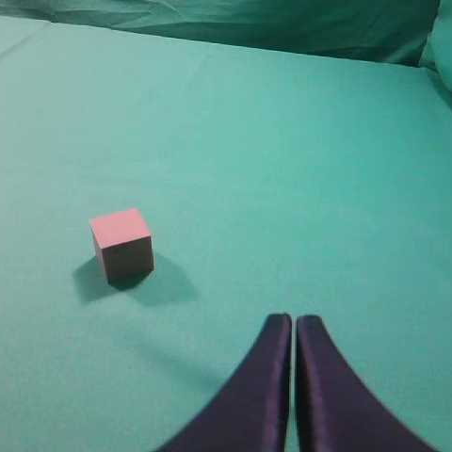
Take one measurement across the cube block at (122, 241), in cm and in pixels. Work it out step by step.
Real span ≈ 4.2 cm
Edges: (115, 212), (131, 275)
Apparent span = √((131 - 115)² + (275 - 212)²) = 65 px
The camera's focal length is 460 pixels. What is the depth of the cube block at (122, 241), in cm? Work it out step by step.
Distance from the camera = focal length · real span / apparent span = 460 · 4.2 / 65 = 29.7 cm
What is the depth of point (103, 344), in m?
0.259
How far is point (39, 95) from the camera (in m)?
0.483
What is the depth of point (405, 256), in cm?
33.6
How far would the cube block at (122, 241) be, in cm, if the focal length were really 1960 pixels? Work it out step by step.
Distance from the camera = focal length · real span / apparent span = 1960 · 4.2 / 65 = 126.6 cm
